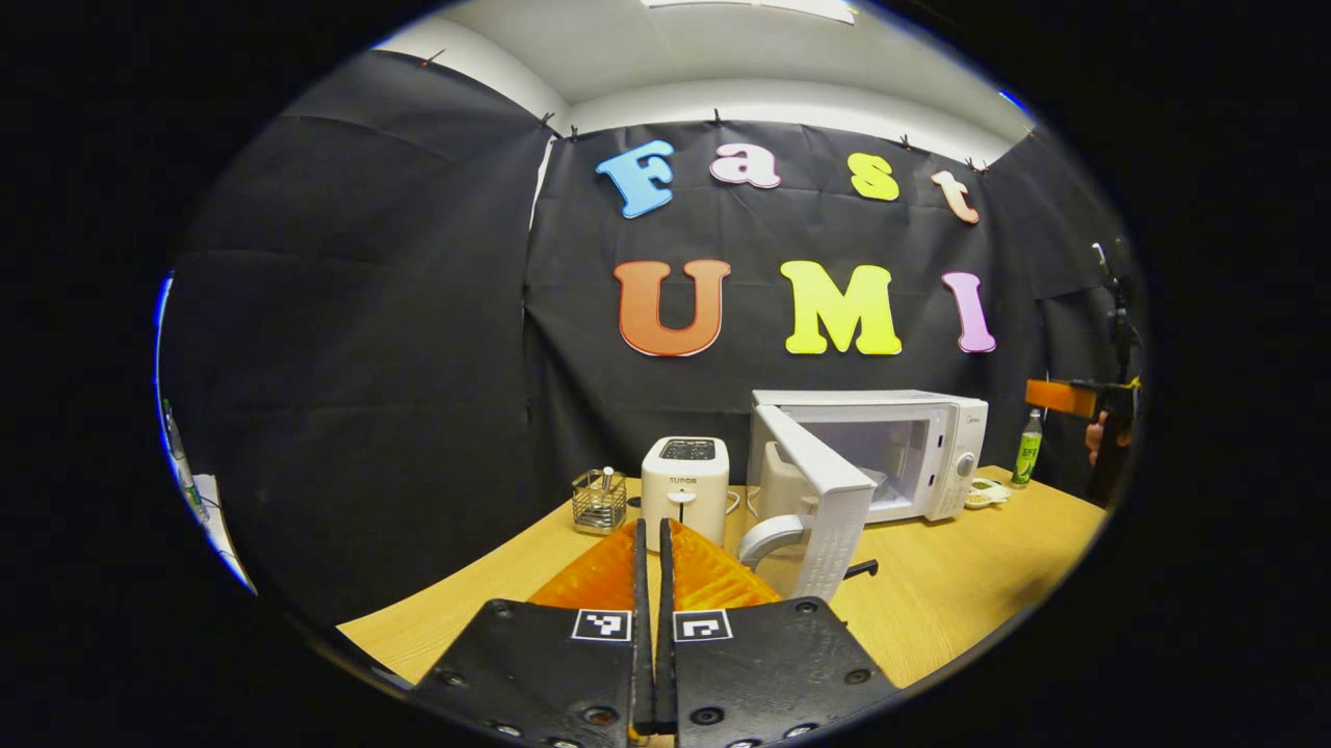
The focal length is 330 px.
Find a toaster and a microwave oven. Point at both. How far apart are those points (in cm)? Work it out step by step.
Toaster: pixel (683, 477), depth: about 39.2 cm
Microwave oven: pixel (915, 442), depth: about 42.3 cm
Difference in the image plane: about 39.1 cm
Depth difference = 42.3 - 39.2 = 3.1 cm
Total distance = sqrt(difference in the image plane^2 + depth difference^2) = sqrt(39.1^2 + 3.1^2) = 39.2 cm
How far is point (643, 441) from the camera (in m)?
0.826
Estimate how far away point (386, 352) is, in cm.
50.7
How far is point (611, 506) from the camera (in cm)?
46.0
